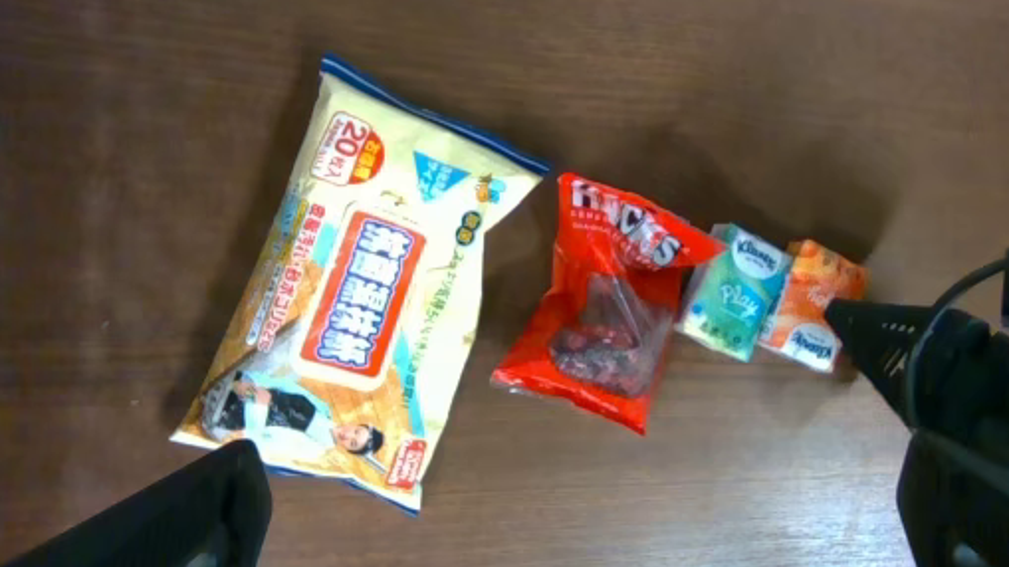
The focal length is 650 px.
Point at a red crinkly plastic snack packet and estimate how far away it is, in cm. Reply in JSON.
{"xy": [583, 359], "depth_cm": 36.1}
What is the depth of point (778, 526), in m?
0.441
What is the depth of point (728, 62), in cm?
44.0
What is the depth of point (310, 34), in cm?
37.4
